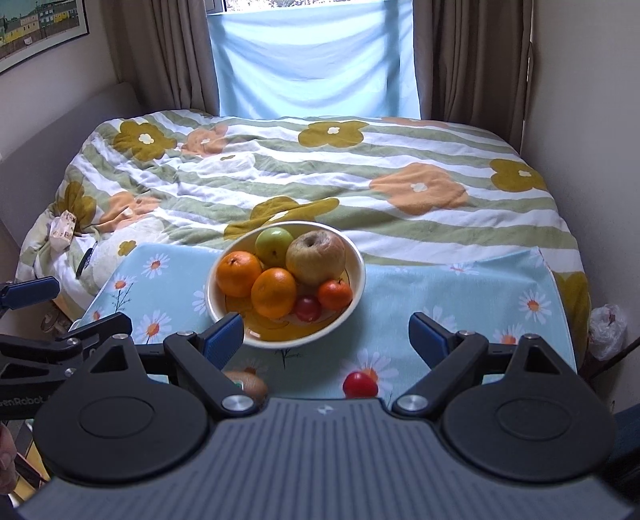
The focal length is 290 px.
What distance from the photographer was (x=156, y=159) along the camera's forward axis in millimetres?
1110

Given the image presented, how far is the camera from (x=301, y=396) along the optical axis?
0.934 feet

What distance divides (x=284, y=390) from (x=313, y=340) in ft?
0.218

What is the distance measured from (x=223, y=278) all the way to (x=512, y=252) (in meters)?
0.623

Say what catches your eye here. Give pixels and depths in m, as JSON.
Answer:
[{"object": "daisy-print cloth", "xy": [460, 288], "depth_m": 0.364}]

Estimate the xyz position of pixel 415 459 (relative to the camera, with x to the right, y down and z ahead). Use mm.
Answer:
(16, 37, 40)

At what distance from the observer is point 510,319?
31.8cm

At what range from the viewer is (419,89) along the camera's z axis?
1.290 metres

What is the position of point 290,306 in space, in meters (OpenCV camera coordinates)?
(-0.038, 0.069, 0.333)

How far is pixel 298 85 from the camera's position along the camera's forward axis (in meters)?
1.466

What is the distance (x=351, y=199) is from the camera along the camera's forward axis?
806 mm

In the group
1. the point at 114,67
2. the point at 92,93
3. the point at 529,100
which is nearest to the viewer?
the point at 529,100

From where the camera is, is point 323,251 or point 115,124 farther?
point 115,124

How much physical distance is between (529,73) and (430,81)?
0.505 meters

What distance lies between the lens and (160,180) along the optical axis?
1.049 meters

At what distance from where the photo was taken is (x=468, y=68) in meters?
1.106

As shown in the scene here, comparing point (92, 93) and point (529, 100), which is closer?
point (529, 100)

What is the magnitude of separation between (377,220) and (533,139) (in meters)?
0.976
